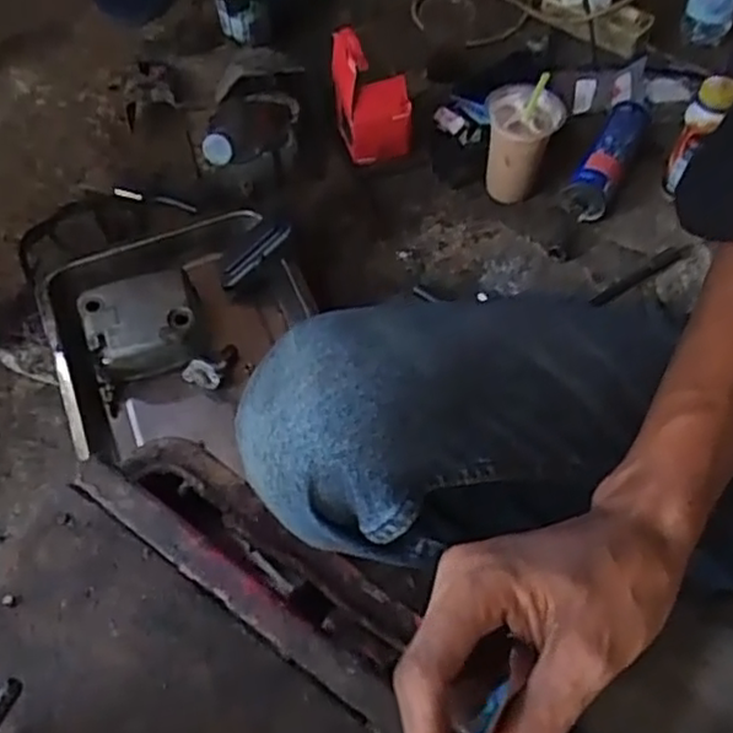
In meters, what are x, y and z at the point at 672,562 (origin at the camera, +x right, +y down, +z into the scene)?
(0.129, 0.083, 0.324)

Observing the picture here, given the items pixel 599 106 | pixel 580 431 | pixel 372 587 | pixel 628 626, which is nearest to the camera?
pixel 628 626

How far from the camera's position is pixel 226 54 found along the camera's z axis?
0.946 meters

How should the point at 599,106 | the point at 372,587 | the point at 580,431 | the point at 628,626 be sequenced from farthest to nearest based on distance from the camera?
the point at 599,106 > the point at 372,587 > the point at 580,431 > the point at 628,626

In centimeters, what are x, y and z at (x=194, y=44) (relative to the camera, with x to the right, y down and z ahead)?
(-24.4, -45.7, 110.0)

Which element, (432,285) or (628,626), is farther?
(432,285)

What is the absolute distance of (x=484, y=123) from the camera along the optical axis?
93.7cm

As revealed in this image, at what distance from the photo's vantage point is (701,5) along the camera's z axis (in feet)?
3.304

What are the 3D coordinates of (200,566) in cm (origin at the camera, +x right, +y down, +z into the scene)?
(-9.1, 11.0, 42.4)

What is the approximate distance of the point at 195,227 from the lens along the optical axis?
0.831 meters

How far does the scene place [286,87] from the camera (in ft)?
3.031

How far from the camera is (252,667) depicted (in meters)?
0.404

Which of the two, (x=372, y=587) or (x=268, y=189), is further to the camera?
(x=268, y=189)

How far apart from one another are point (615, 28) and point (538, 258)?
1.207 feet

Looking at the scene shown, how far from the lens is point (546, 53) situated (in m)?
1.016

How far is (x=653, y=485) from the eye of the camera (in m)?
0.344

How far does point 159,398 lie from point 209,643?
1.389 ft

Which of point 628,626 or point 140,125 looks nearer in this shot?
point 628,626

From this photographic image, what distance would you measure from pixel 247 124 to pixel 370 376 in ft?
1.996

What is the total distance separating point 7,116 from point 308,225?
458 mm

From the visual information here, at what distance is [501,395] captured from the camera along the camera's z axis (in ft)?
1.207

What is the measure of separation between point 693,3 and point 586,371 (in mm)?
830

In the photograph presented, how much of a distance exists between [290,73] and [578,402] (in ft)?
2.204
